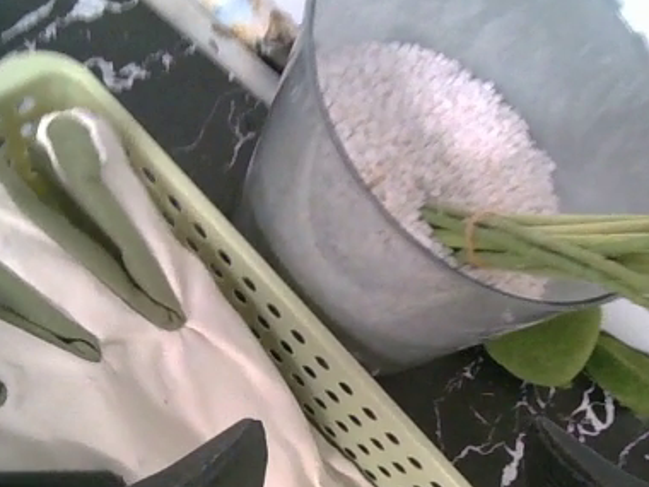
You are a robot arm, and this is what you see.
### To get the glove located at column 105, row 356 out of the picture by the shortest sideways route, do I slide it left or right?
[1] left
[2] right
1

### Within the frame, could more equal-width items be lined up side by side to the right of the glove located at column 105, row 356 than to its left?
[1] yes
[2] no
1

